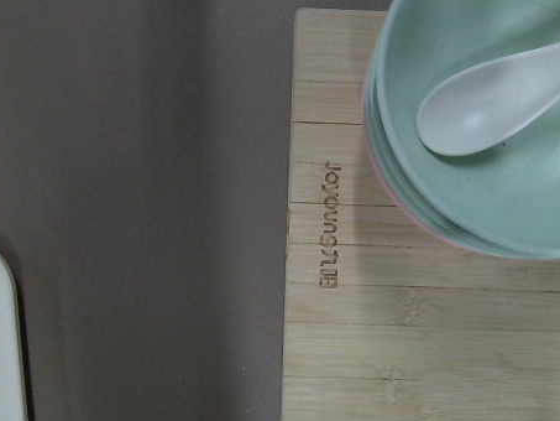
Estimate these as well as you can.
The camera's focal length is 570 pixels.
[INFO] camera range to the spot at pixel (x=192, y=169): 334 mm
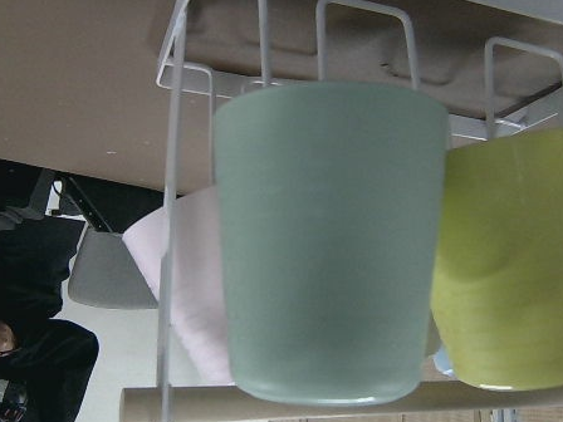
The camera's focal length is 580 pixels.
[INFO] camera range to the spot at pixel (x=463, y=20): 271 mm
